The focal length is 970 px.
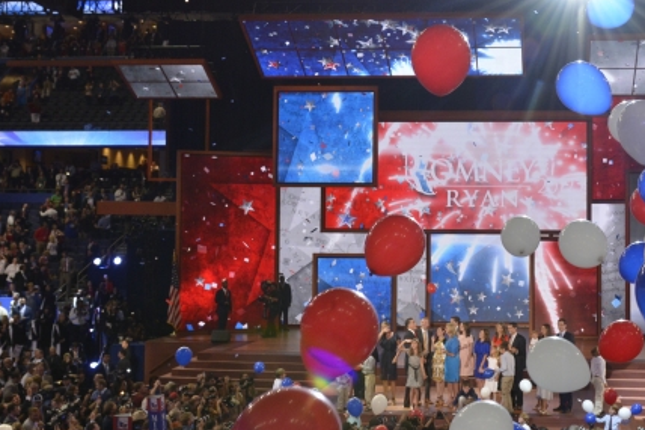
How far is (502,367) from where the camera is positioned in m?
12.8

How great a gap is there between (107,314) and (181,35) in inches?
199

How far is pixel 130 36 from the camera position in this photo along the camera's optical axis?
20319mm

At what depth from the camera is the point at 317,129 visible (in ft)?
57.5

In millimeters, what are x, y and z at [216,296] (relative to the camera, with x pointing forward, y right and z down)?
(17131, -1762, 1377)

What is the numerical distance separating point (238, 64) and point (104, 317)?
513cm

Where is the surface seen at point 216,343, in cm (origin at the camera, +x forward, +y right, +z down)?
(1663, -171, 211)

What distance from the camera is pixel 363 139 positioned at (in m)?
17.3

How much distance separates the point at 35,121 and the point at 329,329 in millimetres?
20933

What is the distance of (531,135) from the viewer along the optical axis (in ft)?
54.6

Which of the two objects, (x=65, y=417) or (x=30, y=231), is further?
(x=30, y=231)

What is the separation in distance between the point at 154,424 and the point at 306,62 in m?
10.2

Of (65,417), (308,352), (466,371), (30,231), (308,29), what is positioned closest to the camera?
(308,352)

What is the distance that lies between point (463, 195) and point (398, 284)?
1.92 meters

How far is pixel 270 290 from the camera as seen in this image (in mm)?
17057

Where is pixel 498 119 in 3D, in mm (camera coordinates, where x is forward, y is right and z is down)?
(16724, 3072, -1661)

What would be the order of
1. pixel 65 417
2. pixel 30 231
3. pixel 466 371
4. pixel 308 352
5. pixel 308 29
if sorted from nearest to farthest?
pixel 308 352 < pixel 65 417 < pixel 466 371 < pixel 308 29 < pixel 30 231

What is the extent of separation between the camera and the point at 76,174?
23731 mm

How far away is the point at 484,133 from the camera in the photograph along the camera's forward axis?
661 inches

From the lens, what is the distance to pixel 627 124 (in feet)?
15.7

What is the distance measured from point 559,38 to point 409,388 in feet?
22.2

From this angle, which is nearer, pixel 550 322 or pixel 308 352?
pixel 308 352

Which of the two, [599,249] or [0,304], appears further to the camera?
[0,304]
